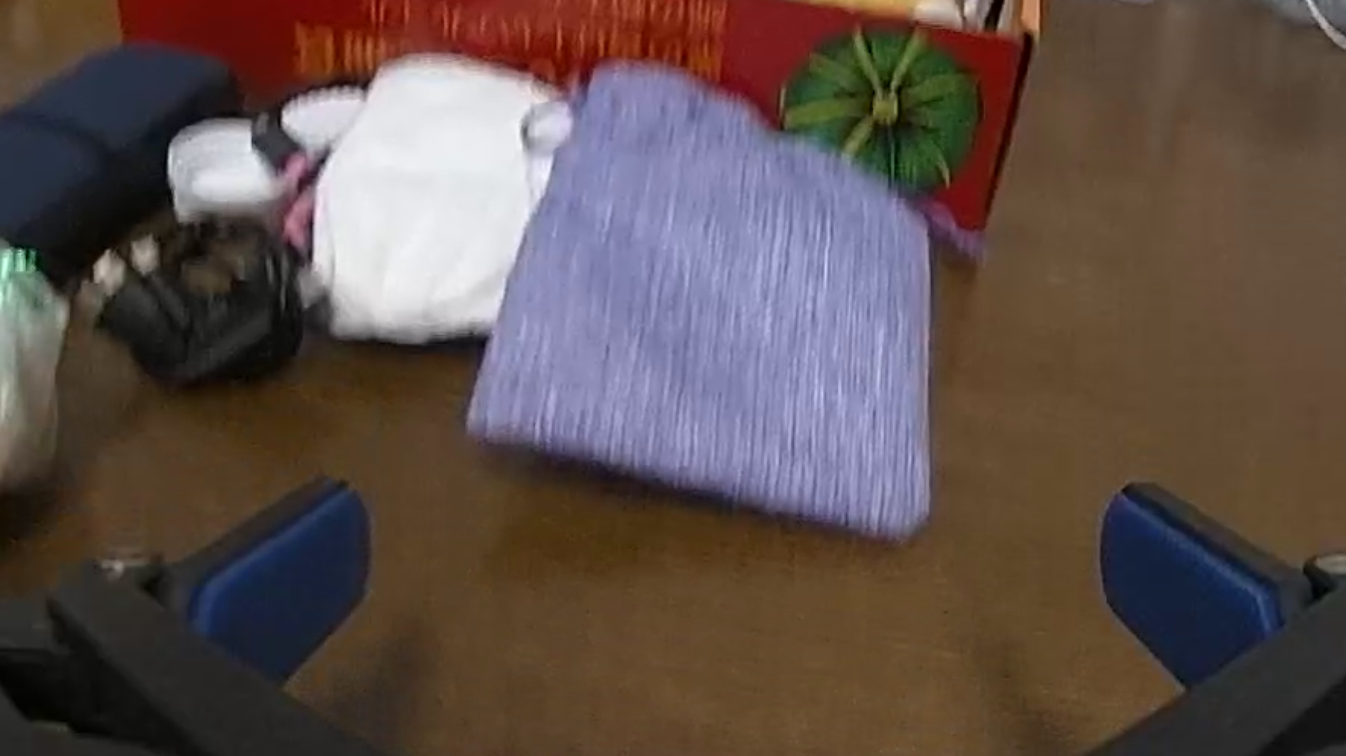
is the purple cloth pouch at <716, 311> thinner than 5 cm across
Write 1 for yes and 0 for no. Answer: 0
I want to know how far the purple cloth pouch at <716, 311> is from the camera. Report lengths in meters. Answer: It's roughly 0.251 m from the lens.
